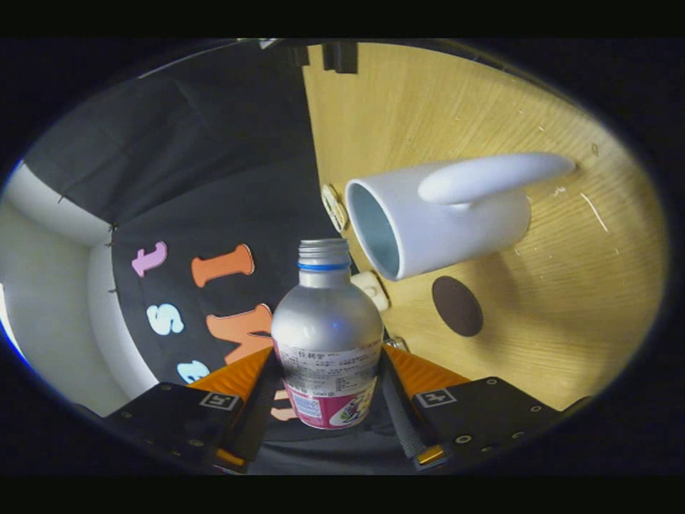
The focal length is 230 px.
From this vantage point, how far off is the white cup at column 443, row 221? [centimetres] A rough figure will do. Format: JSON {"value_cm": 8}
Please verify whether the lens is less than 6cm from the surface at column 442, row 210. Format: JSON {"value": false}
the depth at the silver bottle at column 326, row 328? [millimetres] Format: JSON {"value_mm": 100}
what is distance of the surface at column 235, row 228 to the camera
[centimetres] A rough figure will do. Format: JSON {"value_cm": 73}
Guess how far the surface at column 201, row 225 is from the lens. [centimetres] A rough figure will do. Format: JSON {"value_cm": 71}
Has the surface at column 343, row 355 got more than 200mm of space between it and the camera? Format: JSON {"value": false}
